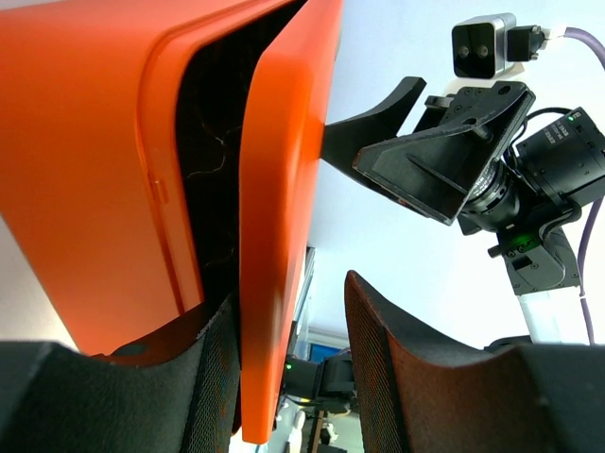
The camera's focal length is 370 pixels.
what is distance of the lid at pixel (284, 189) to the camera
(Unit: cm) Answer in JSON.
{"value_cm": 8.6}
Is the spot at (9, 244) in front of the spot at (1, 108), as seen from the camera? Answer in JSON.
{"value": false}
Say the depth of the spot at (453, 31). (Unit: cm) Answer in JSON.
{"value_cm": 29.8}
please estimate depth for the spot at (281, 241)
(Unit: cm) Answer in JSON.
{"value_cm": 9.6}
how far away is the spot at (145, 192) from the camera in this shot
(Unit: cm) Answer in JSON.
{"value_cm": 9.5}
Let me know the depth of the spot at (483, 76). (Unit: cm) Answer in JSON.
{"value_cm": 29.4}
